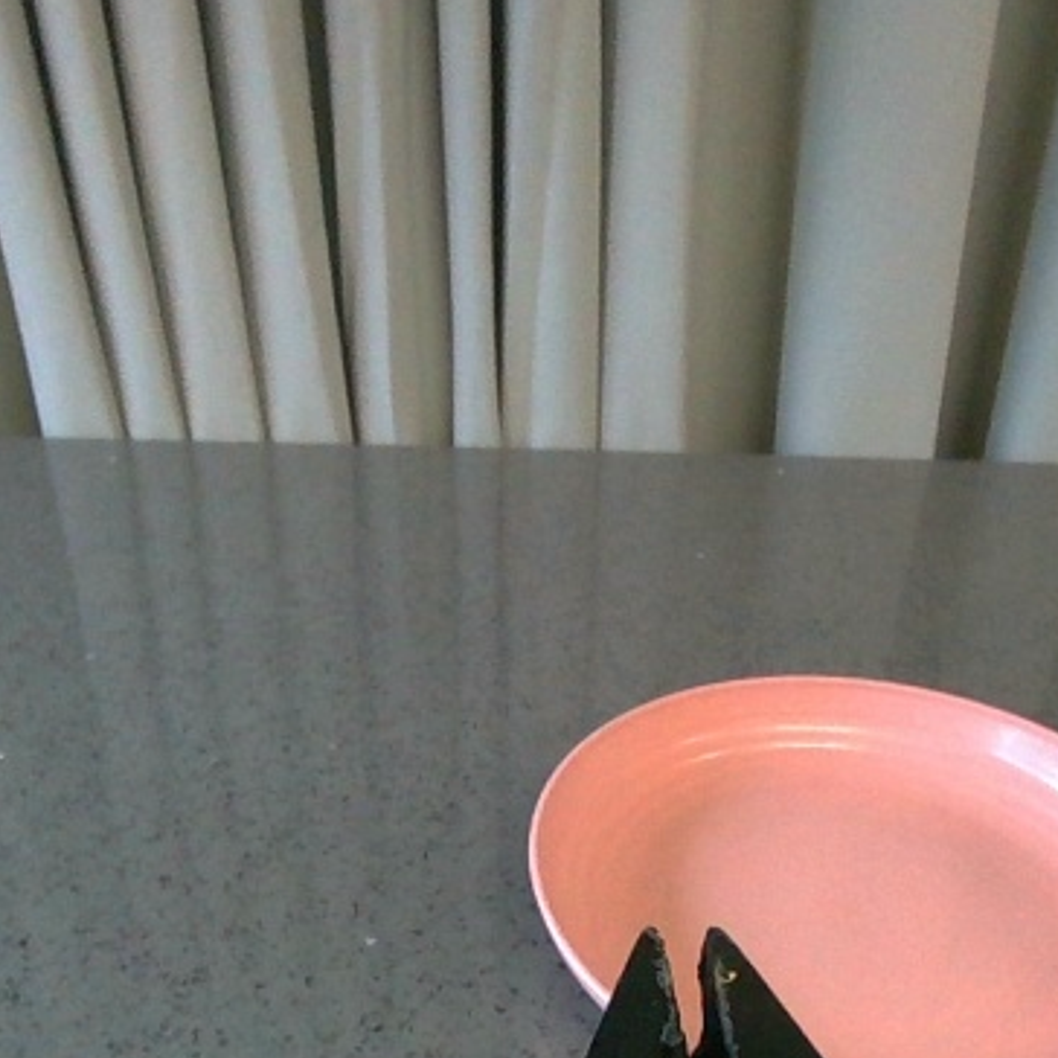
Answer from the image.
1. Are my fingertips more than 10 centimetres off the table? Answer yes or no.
yes
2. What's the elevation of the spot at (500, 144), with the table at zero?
16.7 centimetres
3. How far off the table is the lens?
22.6 centimetres
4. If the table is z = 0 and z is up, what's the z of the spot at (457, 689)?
0.0 centimetres
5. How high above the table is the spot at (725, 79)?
20.1 centimetres
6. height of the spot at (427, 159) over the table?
15.9 centimetres
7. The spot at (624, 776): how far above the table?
2.0 centimetres
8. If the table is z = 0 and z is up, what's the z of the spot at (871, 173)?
15.9 centimetres
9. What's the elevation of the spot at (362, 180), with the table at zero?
14.8 centimetres
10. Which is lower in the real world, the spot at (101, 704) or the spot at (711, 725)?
the spot at (101, 704)
